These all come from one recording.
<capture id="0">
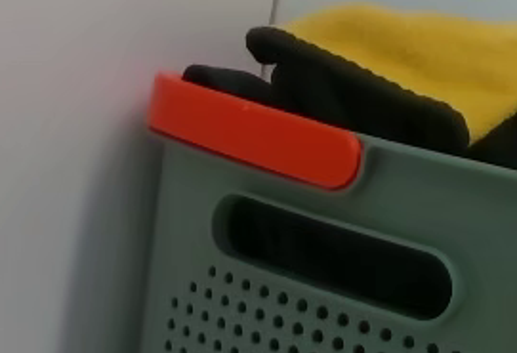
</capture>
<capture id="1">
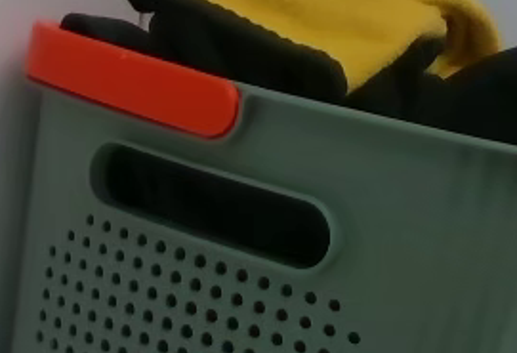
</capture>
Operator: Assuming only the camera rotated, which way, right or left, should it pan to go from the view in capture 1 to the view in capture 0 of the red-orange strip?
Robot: left
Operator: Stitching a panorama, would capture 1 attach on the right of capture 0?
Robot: yes
